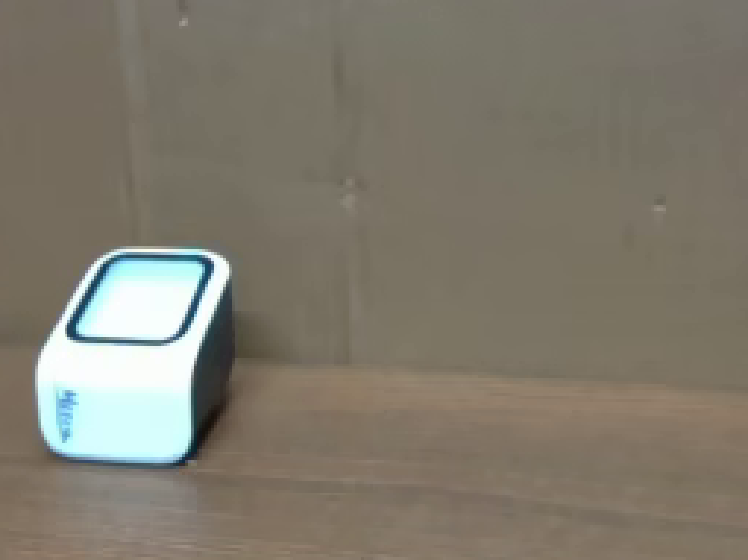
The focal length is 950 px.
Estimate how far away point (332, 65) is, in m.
0.577
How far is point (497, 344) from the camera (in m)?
0.627
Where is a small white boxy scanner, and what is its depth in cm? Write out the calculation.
Location: (139, 347)
Edge pixels: (39, 357), (233, 357)
Span in pixels = 233 - 39 = 194 px
True span ≈ 11.1 cm
Distance from the camera = focal length * true span / span in pixels = 950 * 11.1 / 194 = 54.4 cm
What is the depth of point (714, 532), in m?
0.458
